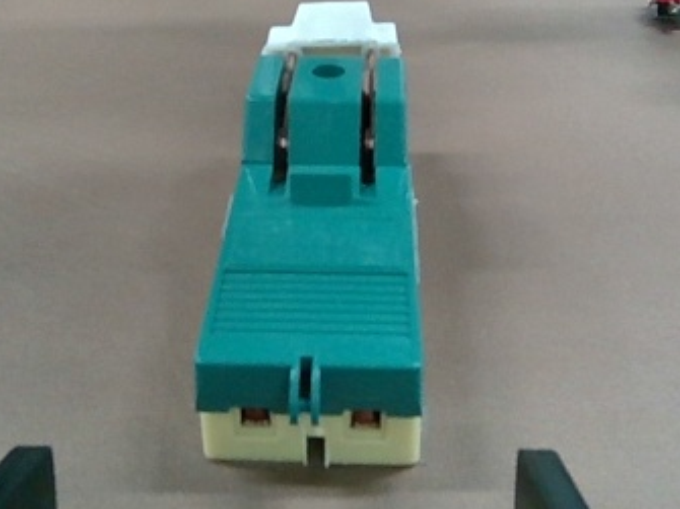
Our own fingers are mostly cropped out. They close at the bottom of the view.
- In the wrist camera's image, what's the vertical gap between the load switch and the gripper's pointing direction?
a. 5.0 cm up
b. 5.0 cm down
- a.
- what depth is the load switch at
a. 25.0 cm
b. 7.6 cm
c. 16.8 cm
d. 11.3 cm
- c.
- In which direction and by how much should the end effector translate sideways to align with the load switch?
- 0.4 cm right
